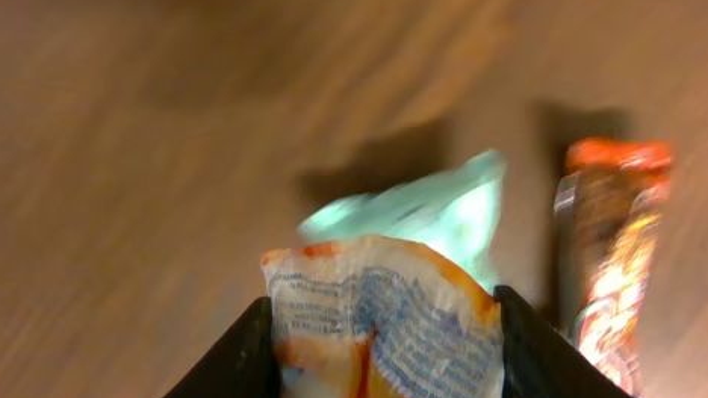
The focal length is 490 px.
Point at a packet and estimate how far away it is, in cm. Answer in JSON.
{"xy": [388, 338], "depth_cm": 8.0}
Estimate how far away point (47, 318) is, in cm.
22.5
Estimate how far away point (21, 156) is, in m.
0.220
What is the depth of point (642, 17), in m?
0.255
